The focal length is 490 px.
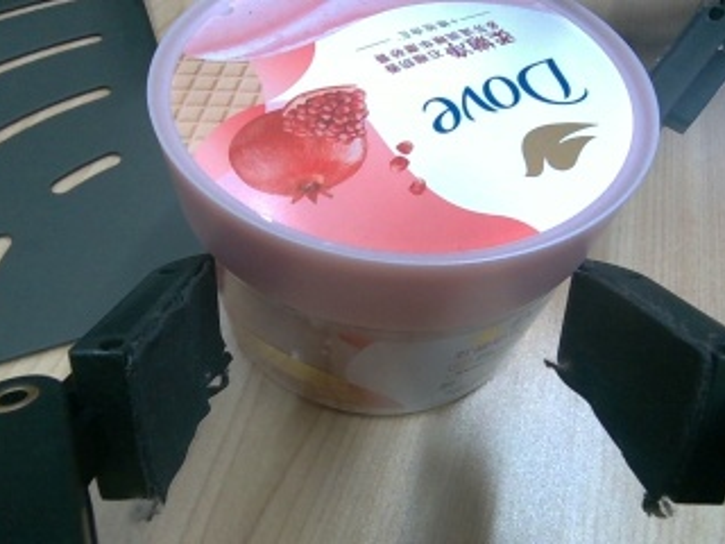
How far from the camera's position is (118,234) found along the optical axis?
157 mm

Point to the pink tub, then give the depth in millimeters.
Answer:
(399, 146), 75 millimeters

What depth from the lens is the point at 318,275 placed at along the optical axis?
0.069 meters

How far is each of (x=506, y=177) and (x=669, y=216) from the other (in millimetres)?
131

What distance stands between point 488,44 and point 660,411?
0.215ft

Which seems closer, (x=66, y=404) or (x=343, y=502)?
(x=66, y=404)

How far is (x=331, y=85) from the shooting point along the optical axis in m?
0.081

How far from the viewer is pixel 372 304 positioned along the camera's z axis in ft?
0.236

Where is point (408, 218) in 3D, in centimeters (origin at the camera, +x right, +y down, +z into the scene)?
(0.6, -0.7, 6.9)

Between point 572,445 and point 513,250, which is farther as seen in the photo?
point 572,445

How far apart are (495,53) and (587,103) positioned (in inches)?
0.71

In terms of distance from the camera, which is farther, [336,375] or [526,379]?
[526,379]

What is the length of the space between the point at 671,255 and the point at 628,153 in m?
0.106

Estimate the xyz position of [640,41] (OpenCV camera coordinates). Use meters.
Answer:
(0.121, -0.100, 0.216)

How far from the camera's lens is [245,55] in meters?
0.084

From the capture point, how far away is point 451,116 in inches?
3.10

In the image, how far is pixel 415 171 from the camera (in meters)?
0.073

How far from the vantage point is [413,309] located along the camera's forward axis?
0.238 feet
